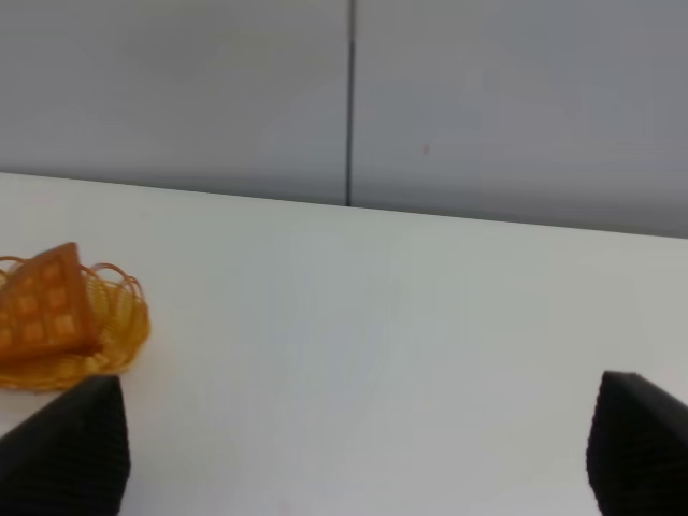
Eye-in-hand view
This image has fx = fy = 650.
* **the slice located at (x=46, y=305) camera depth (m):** 0.499
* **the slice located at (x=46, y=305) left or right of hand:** left
